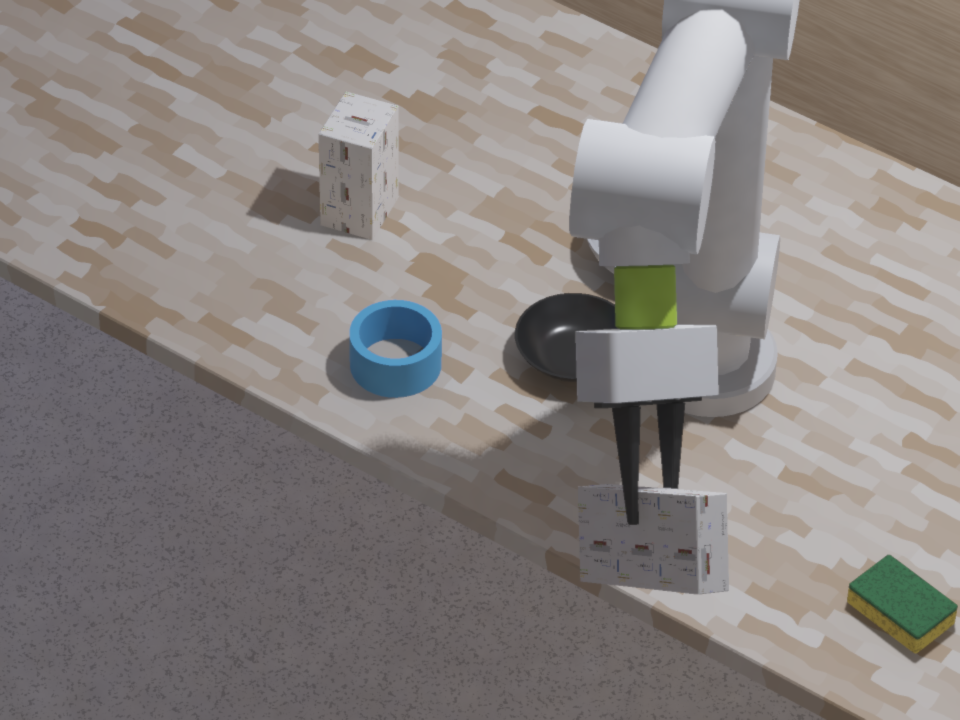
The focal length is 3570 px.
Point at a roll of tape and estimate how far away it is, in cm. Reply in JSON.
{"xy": [394, 370], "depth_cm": 367.0}
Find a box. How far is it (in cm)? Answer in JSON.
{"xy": [359, 165], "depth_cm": 379.1}
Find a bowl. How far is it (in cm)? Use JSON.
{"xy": [557, 328], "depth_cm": 376.4}
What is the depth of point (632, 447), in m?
3.209
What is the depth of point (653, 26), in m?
4.405
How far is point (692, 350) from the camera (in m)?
3.226
